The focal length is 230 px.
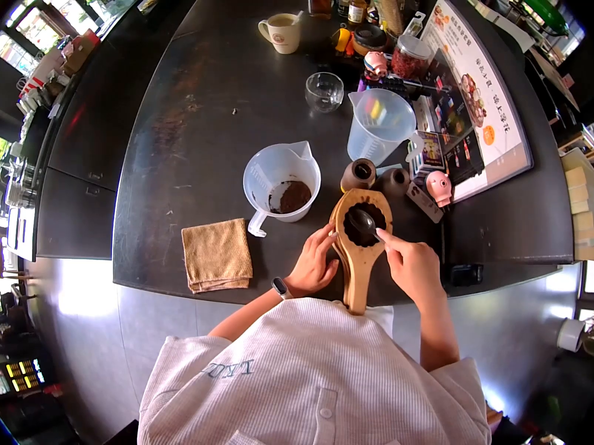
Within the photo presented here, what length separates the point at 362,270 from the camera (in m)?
0.370

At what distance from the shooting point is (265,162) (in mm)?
371

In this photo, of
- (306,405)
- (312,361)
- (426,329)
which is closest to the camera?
(306,405)

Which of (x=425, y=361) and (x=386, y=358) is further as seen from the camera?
(x=425, y=361)

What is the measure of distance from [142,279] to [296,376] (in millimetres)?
487

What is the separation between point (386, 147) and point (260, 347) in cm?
47.5

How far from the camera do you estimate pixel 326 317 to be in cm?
34.6

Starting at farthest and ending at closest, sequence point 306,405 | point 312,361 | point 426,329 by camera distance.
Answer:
point 426,329
point 312,361
point 306,405

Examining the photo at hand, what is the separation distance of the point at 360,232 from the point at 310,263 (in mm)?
103

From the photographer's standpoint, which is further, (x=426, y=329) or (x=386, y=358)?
(x=426, y=329)

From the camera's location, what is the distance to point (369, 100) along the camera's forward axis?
46.7 centimetres

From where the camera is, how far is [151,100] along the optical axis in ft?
1.844

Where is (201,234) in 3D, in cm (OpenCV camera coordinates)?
(-21.3, 2.6, 47.9)

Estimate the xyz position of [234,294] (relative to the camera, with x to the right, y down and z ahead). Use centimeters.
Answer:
(-13.6, 15.6, 46.9)

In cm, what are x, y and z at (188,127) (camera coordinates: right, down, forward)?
(-29.1, -25.6, 52.9)

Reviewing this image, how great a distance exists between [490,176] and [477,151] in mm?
54

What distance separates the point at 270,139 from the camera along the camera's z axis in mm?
515

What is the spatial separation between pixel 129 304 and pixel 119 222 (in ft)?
4.365

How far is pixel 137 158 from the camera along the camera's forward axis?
0.534 metres

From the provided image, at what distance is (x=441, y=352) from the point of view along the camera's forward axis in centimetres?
26.6

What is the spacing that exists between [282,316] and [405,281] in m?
0.198

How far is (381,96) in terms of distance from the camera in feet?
1.343

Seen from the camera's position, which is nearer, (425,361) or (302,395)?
(302,395)
